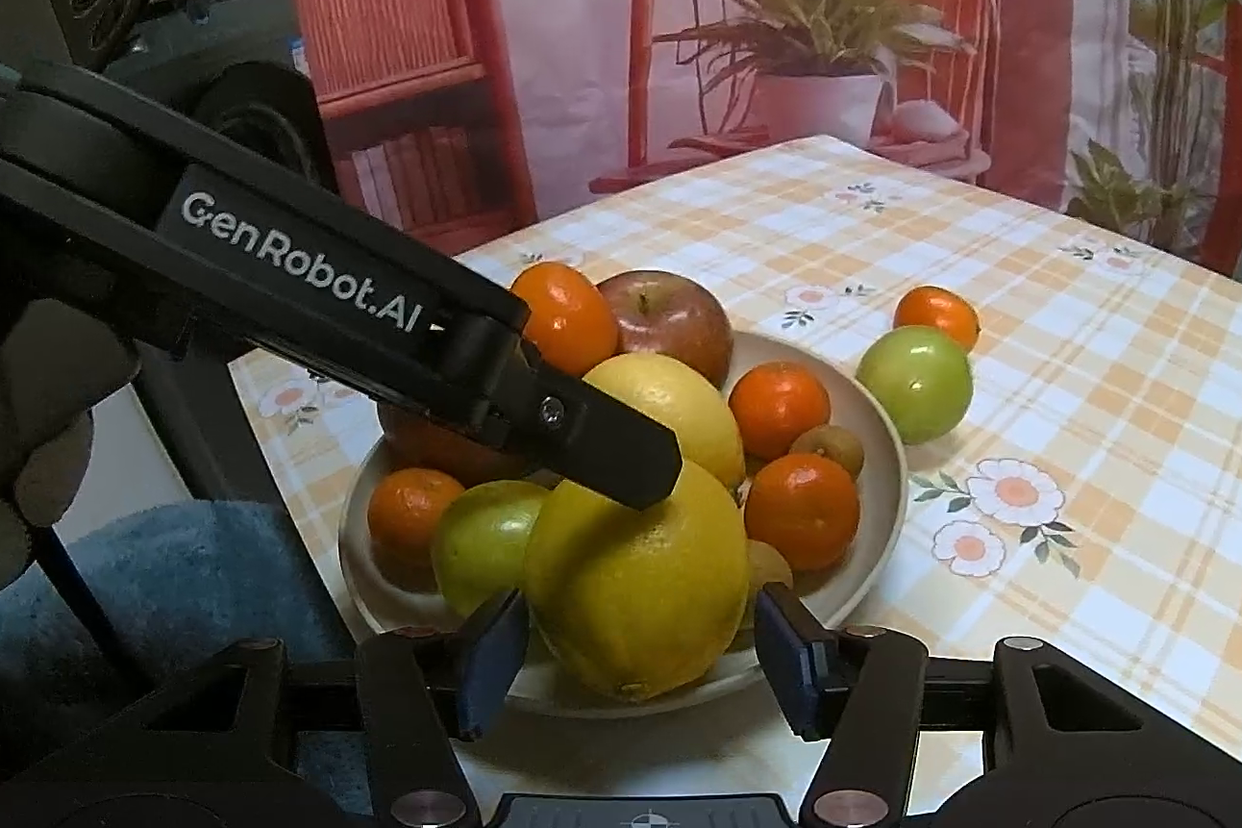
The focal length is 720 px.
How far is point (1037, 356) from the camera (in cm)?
31.5
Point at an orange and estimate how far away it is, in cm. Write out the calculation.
Position in the image: (805, 507)
Edges: (756, 473), (850, 542)
Size in the image = sqrt((850 - 756)**2 + (542 - 473)**2) = 117 px
Actual size ~ 3.6 cm
Depth = focal length * actual size / size in the image = 720 * 3.6 / 117 = 22.2 cm
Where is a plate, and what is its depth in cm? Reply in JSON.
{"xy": [884, 459], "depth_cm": 23.4}
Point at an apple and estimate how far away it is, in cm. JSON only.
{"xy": [665, 312], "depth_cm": 26.6}
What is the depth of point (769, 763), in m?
0.176
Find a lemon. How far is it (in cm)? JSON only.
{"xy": [638, 598], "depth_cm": 13.7}
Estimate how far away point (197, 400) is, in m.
0.858
